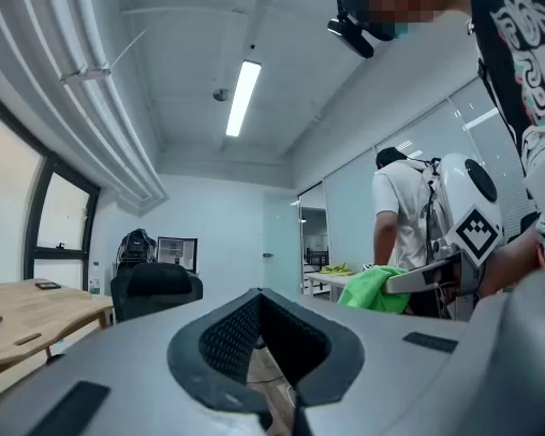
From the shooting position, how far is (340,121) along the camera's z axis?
8.003ft

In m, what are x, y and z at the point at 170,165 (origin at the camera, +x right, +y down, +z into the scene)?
(-2.078, -1.060, 2.856)

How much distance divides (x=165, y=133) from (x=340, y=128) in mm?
3328

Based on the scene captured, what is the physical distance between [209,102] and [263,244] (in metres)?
2.724

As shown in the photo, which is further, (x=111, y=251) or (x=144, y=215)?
(x=144, y=215)

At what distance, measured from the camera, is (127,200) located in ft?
6.512

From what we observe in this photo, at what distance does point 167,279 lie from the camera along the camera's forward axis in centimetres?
77.4

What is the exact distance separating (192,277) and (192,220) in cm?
215.1

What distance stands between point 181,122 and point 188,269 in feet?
8.434

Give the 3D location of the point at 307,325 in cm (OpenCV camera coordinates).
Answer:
(1.7, 5.0, 6.8)

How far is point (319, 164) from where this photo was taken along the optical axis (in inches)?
118.09

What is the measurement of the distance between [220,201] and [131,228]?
169.2 centimetres

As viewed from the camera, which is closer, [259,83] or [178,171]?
[259,83]

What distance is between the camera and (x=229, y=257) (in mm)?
2898

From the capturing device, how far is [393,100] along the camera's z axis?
1557mm

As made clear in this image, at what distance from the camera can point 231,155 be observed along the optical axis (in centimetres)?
338.4

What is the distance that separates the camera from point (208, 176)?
3100mm

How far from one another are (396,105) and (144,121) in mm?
3623

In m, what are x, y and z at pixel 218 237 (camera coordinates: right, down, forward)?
(-1.002, 0.374, 2.903)

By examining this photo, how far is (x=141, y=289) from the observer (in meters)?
0.663

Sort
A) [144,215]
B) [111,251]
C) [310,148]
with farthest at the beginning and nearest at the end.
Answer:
[310,148], [144,215], [111,251]

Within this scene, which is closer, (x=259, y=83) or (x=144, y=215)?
(x=259, y=83)

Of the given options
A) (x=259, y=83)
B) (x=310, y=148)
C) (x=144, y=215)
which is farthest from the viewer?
(x=310, y=148)
